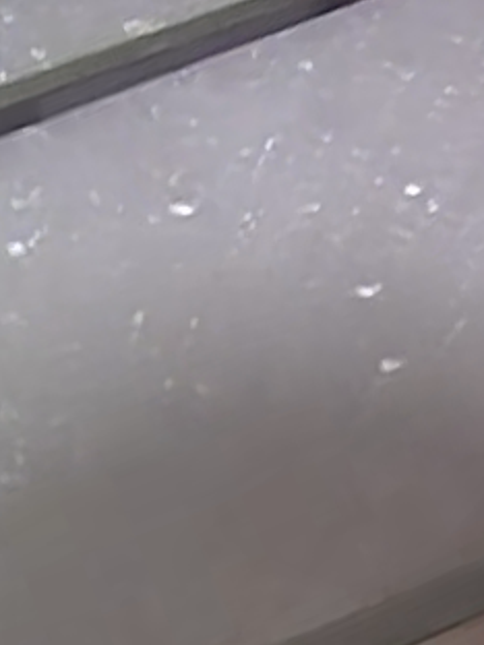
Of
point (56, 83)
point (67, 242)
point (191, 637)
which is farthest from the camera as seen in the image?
point (56, 83)

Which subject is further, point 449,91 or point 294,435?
point 449,91

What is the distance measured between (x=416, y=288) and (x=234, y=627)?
0.419 feet

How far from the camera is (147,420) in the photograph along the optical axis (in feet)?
0.955

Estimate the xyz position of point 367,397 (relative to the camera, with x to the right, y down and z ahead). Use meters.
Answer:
(0.032, 0.020, 0.300)

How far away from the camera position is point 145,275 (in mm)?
331

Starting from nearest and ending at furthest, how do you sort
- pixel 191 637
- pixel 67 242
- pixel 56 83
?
1. pixel 191 637
2. pixel 67 242
3. pixel 56 83

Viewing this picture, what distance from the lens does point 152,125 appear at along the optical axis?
391 millimetres

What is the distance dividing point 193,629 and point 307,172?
17.8cm

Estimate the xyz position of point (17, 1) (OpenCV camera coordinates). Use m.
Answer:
(-0.086, -0.123, 0.450)

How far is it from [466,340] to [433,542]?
0.073m

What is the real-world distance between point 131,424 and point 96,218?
8.6 centimetres

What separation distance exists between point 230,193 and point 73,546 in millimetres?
144

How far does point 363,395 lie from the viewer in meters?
0.300

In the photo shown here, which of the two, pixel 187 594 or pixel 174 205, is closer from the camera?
pixel 187 594

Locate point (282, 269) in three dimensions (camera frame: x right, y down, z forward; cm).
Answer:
(1.2, -1.5, 33.8)

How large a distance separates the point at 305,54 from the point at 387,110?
0.141 ft

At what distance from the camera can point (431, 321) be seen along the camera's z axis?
0.325 metres

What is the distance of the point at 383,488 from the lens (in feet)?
0.911

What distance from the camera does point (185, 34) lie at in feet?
1.439

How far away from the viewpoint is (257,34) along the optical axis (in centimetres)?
44.0

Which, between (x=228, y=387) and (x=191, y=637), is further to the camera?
(x=228, y=387)

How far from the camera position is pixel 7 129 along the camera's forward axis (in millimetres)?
381
